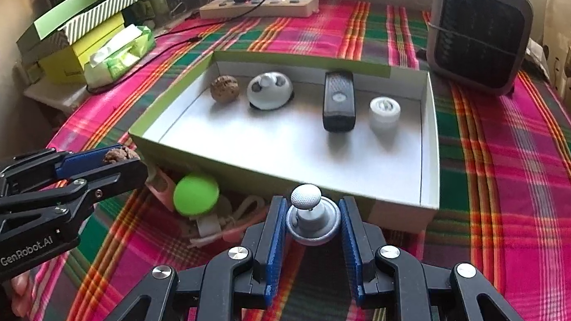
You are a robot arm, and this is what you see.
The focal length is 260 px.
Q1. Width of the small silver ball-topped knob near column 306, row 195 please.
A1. Roughly 1.2 cm.

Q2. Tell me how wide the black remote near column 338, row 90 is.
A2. Roughly 2.6 cm.

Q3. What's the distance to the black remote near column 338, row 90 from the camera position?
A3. Roughly 22.0 cm.

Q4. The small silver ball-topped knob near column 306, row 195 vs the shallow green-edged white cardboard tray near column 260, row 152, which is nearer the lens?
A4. The small silver ball-topped knob.

